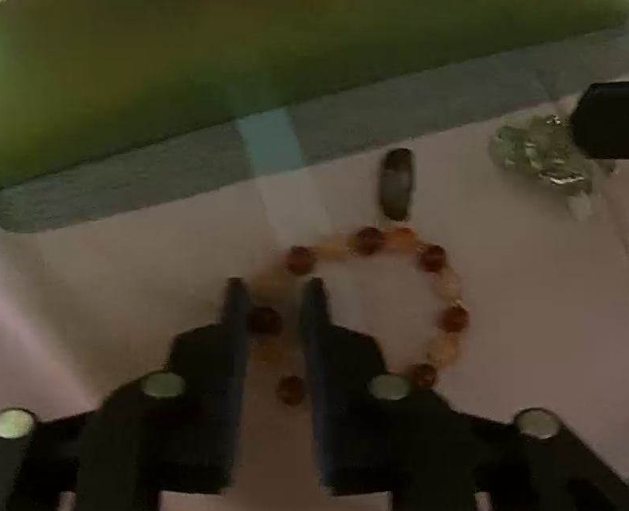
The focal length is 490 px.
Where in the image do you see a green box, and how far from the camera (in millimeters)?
[272, 37], 105 millimeters

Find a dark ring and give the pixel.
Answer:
[397,181]

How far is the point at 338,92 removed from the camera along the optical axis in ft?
0.476

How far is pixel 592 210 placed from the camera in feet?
0.494

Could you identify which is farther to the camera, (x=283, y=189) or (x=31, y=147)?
(x=283, y=189)

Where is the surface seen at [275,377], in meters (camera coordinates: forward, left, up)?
(0.124, 0.010, -0.032)

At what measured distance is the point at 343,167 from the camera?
0.459 feet

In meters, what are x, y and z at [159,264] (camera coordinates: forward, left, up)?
(0.126, 0.041, -0.003)

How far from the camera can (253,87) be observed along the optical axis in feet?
0.407

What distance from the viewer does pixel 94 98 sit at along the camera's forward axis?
0.101m

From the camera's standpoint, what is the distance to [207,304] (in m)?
0.126

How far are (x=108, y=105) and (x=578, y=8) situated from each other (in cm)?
16.4

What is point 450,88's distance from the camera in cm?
15.2

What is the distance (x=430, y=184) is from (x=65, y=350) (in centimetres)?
11.3

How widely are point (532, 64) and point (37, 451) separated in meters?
0.188

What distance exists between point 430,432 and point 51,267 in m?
0.104

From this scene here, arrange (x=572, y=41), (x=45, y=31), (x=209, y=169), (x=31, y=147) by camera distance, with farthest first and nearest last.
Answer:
(x=572, y=41) → (x=209, y=169) → (x=31, y=147) → (x=45, y=31)

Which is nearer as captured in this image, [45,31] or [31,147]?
[45,31]

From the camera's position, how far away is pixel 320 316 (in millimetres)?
109

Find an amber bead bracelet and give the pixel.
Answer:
(431,257)
